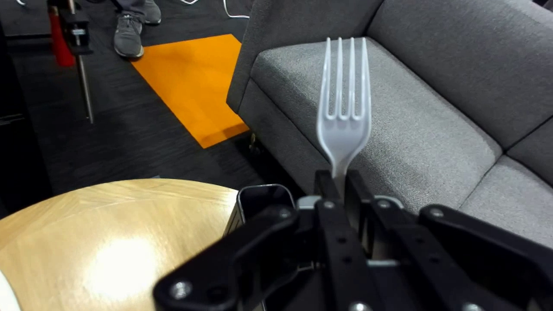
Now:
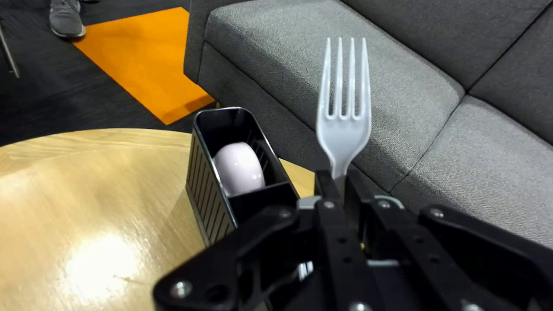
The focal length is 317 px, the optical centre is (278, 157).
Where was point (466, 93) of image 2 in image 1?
[504, 153]
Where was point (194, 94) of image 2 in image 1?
[232, 121]
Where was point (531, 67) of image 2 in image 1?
out of view
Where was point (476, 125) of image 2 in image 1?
[510, 191]
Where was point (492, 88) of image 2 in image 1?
[531, 154]
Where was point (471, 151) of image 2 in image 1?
[502, 220]
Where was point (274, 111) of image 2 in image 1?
[306, 151]
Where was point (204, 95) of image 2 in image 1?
[242, 123]
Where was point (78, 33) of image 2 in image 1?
[137, 54]
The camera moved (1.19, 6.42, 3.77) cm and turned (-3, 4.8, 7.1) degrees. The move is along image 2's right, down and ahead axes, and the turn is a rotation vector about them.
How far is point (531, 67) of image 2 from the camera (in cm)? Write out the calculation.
Match in image 1: out of view, so can't triangulate
Depth ≈ 97.3 cm
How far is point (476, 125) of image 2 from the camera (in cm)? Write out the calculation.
Match in image 1: (510, 191)
Lens distortion: small
With the camera's turn undone = (510, 191) rotated by (3, -4.8, -7.1) degrees = (472, 147)
Shift in y = 147 − 125 = 22 px
Pixels from centre = 147 − 157 = -10 px
Depth = (focal length × move down − pixels from centre × move ahead) ÷ shift = (317 × 6.42 − (-10) × 3.77) ÷ 22 = (2035.14 − (-37.7)) ÷ 22 = 2072.84 ÷ 22 = 94.2 cm
